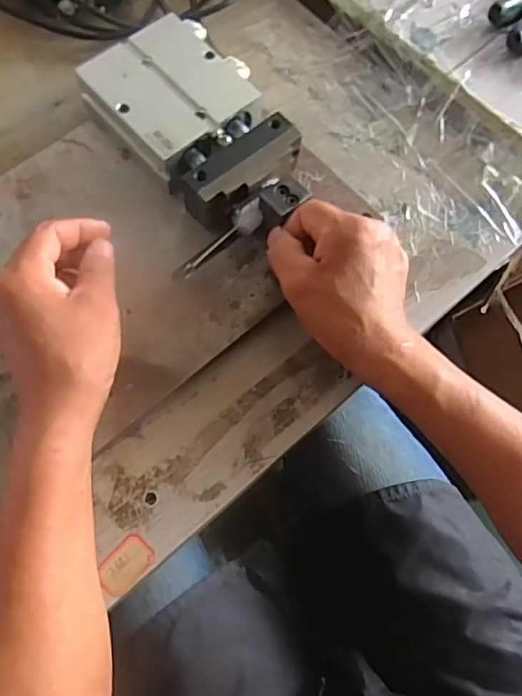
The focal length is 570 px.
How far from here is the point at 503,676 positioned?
0.438 metres

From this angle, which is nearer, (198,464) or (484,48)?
(198,464)

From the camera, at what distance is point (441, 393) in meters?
0.355

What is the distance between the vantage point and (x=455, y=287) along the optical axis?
445 mm

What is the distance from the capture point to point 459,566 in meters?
0.473

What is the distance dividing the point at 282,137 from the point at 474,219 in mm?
172

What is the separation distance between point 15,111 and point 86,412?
0.307 meters

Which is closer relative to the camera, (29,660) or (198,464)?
(29,660)

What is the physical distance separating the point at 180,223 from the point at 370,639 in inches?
15.00

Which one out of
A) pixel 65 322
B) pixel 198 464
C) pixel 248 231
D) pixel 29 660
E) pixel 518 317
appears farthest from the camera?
pixel 518 317

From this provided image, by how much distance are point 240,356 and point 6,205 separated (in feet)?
0.715

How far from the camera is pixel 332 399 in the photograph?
407 millimetres

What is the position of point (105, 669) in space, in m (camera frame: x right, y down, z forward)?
(-0.091, 0.189, 0.322)

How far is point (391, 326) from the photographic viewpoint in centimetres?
36.6

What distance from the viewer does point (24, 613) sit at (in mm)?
293

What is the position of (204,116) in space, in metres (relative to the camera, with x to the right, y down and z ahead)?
(-0.043, -0.173, 0.437)

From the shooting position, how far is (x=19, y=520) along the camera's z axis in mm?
309

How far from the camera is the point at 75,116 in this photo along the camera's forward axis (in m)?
0.499

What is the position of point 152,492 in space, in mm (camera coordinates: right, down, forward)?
(-73, 97, 377)

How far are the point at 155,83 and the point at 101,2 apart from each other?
138mm

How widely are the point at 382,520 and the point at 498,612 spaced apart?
0.116 metres

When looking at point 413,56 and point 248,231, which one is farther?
point 413,56

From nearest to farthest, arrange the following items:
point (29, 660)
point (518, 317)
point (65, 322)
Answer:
point (29, 660)
point (65, 322)
point (518, 317)
